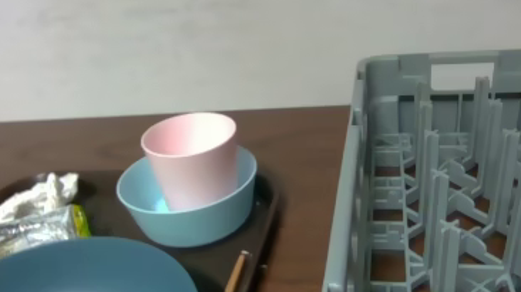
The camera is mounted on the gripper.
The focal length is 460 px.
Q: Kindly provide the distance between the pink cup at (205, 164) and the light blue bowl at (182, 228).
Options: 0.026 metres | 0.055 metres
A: 0.055 metres
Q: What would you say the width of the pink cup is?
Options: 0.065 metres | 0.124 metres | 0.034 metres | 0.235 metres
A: 0.065 metres
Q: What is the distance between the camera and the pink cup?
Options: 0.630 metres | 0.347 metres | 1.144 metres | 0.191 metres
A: 0.347 metres
